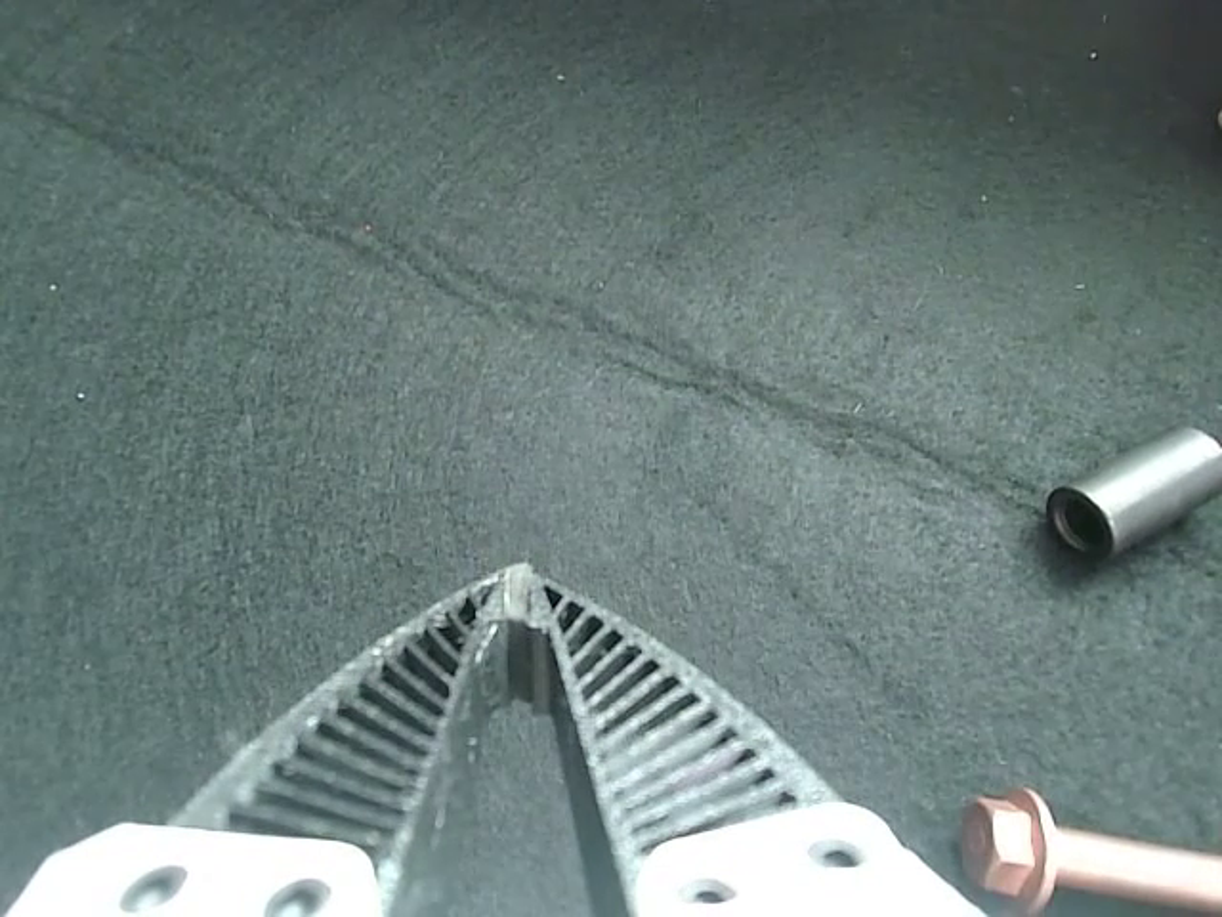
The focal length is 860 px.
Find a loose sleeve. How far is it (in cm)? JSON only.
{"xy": [1138, 493], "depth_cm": 20.6}
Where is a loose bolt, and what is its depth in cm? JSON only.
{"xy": [1091, 858], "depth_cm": 15.9}
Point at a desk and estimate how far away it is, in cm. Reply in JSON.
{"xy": [575, 287], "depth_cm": 26.8}
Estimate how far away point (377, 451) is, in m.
0.24
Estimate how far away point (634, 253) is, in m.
0.27
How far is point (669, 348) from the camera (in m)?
0.25
